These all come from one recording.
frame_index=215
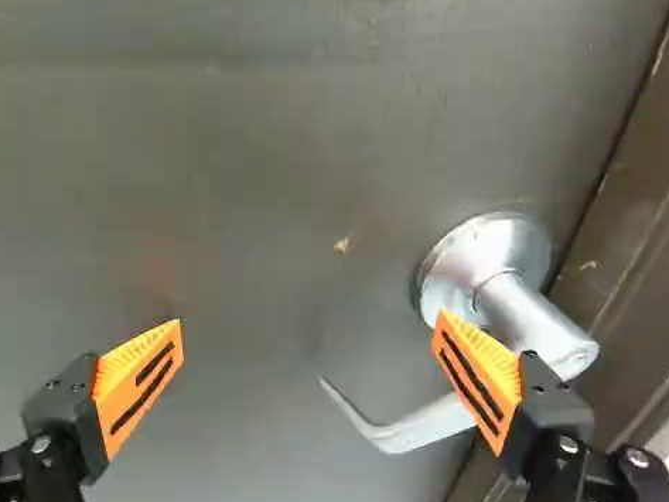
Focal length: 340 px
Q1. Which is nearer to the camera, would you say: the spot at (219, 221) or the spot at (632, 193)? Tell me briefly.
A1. Should be the spot at (219, 221).

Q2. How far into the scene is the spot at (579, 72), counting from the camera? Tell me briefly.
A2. Approximately 6.9 in.

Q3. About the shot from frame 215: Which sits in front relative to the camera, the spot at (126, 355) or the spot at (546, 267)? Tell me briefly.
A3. The spot at (126, 355) sits closer.

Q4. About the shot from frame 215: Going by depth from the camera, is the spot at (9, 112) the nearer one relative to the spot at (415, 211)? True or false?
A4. True

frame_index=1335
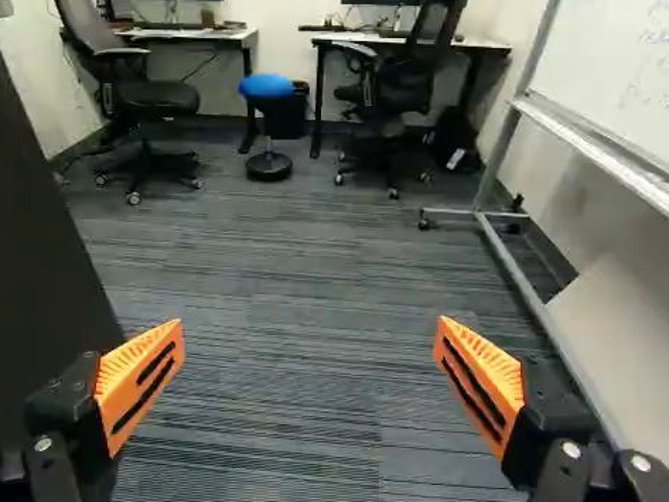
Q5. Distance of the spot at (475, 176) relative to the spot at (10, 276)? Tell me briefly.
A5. Roughly 100.8 in.

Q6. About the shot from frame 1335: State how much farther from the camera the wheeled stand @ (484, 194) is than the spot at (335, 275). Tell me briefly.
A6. Depth difference is 10.6 in.

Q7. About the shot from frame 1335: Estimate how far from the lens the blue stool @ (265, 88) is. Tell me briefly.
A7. The depth is 70.8 in.

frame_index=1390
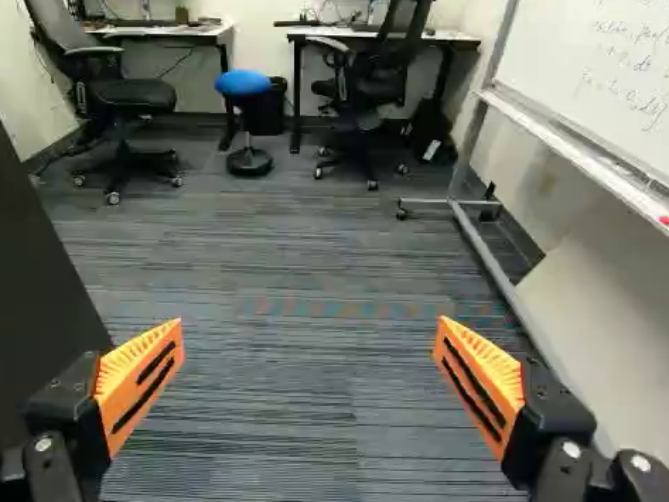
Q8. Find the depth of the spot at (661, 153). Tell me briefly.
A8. Roughly 31.5 in.

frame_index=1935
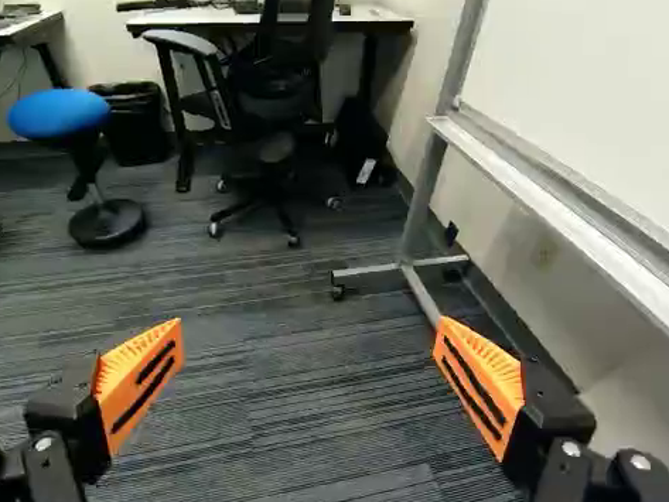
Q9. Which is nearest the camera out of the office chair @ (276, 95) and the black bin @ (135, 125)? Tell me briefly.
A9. The office chair is closer to the camera.

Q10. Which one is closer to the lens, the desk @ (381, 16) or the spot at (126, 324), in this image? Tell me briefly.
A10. It's the spot at (126, 324).

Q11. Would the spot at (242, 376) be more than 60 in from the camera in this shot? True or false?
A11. False

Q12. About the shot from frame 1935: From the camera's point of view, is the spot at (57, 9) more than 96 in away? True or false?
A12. False

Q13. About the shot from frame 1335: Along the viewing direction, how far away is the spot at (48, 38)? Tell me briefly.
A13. Its depth is about 75.5 in.

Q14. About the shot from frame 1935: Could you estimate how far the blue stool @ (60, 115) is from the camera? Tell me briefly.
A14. About 39.4 in.

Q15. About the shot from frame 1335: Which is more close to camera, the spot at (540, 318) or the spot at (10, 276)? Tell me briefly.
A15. The spot at (10, 276) is closest.

